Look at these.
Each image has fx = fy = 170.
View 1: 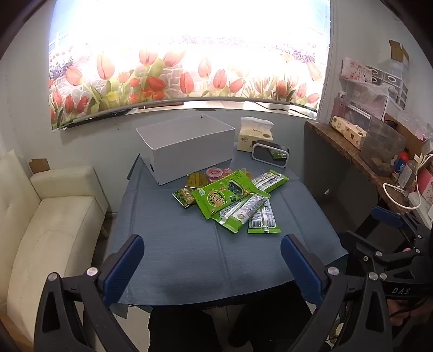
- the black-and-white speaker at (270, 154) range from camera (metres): 0.574
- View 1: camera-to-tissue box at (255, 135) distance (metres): 0.611
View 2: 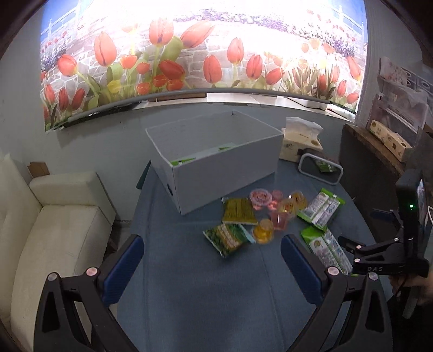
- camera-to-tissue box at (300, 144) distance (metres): 0.439
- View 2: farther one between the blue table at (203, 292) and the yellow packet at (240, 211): yellow packet
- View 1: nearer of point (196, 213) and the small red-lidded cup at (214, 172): point (196, 213)
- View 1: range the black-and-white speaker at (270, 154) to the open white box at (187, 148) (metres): 0.305
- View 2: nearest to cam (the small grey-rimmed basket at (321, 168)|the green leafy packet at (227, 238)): green leafy packet
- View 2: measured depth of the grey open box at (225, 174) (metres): 0.333
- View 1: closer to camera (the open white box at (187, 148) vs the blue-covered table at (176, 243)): blue-covered table
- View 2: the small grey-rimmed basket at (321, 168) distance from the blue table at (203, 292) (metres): 0.430
